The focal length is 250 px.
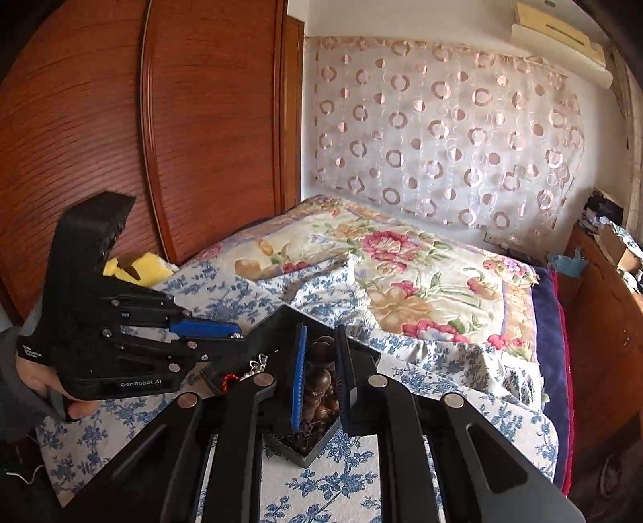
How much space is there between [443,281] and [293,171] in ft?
5.798

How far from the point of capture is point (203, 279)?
412mm

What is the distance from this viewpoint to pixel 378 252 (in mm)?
1055

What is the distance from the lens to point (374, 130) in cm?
173.2

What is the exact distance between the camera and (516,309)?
2.418 ft

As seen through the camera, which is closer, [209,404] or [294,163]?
[209,404]

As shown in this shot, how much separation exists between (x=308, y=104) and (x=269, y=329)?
7.346ft

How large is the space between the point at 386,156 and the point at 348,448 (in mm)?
2000

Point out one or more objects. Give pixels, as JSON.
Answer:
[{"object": "wooden wardrobe", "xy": [121, 121]}, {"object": "dark wooden bead bracelet", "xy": [318, 378]}]

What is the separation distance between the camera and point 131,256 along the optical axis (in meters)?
0.572

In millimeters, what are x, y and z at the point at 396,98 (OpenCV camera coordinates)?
(579, -1321, 1492)

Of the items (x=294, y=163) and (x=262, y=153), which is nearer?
(x=262, y=153)

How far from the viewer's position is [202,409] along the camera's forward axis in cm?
6.7

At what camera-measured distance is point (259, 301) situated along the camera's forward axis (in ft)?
1.211

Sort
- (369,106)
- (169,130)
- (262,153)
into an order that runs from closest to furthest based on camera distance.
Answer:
1. (169,130)
2. (262,153)
3. (369,106)

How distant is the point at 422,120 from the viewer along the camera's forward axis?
1.487 m

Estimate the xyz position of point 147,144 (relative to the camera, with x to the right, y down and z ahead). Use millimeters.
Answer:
(-597, -438, 618)

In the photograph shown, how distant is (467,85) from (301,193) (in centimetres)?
183.6
